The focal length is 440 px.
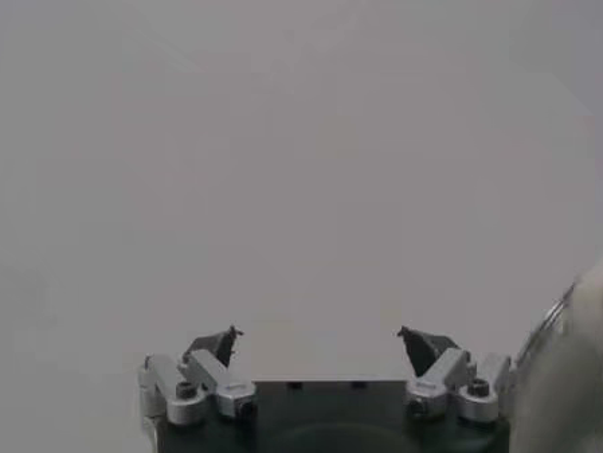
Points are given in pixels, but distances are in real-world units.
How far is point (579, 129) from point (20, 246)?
69.0cm

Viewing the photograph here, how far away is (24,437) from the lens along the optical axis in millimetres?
512

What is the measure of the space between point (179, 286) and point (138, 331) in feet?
0.234

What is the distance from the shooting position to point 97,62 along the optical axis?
51.4 cm

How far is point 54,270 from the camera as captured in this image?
0.515 metres

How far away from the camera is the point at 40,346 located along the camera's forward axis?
1.685ft

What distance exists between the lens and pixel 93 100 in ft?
1.691

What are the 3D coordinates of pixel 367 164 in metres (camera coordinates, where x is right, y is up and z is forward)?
(0.080, 0.075, 0.542)

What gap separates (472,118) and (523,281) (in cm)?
20.7

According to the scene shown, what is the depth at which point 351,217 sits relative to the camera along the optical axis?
1.766 feet

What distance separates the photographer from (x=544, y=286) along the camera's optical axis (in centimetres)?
52.9

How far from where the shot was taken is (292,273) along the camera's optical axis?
53.3cm

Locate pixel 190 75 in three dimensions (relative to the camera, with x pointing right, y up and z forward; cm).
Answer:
(-13.3, 17.9, 52.7)

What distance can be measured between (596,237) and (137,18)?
60.8cm

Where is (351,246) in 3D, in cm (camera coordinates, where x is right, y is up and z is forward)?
(6.0, -2.5, 53.7)

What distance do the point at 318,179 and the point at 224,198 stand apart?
0.116 metres

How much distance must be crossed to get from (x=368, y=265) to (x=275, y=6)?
13.04 inches

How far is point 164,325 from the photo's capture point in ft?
1.719
